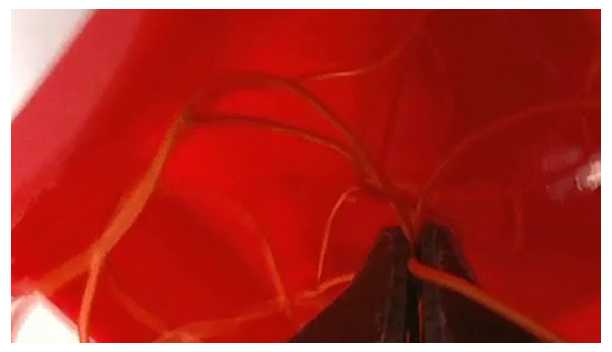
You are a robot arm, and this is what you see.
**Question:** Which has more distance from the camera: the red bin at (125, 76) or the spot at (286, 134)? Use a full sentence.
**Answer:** Of the two, the spot at (286, 134) and the red bin at (125, 76), the farther is the spot at (286, 134).

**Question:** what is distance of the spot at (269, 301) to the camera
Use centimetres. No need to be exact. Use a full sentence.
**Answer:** The image puts the spot at (269, 301) at a depth of 21cm.

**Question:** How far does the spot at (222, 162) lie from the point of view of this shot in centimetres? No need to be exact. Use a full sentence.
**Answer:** The range from the camera to the spot at (222, 162) is 20cm.

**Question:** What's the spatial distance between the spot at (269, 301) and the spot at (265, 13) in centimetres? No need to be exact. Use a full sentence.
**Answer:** The actual distance between the spot at (269, 301) and the spot at (265, 13) is close to 8cm.

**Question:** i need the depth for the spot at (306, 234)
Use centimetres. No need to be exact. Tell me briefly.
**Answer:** The camera is separated from the spot at (306, 234) by 20cm.

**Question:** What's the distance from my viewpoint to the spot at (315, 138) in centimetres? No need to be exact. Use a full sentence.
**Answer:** Relative to the camera, the spot at (315, 138) sits at a depth of 18cm.

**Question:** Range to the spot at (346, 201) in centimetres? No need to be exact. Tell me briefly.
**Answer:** The depth at the spot at (346, 201) is 19cm.

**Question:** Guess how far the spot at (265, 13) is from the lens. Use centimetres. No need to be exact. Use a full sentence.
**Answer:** The image puts the spot at (265, 13) at a depth of 17cm.

